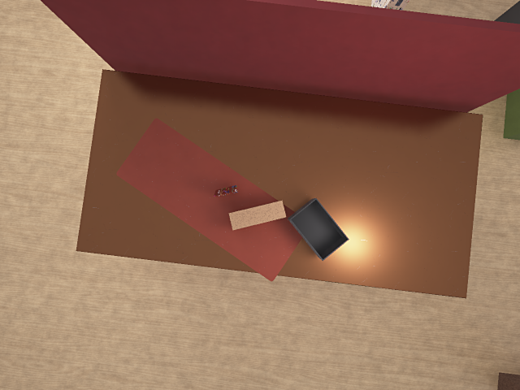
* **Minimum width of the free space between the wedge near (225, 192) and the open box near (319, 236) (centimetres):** 20 centimeters
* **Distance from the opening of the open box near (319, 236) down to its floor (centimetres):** 7 centimeters
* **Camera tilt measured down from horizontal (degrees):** 88 degrees
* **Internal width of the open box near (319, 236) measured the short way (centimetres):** 11 centimeters
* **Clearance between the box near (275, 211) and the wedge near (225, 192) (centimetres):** 7 centimeters
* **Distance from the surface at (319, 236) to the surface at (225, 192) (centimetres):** 37 centimeters
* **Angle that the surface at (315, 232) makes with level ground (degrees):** 0 degrees
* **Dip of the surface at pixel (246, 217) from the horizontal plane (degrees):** 0 degrees
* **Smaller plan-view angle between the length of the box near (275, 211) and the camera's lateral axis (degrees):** 14 degrees
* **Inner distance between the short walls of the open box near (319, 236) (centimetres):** 17 centimeters
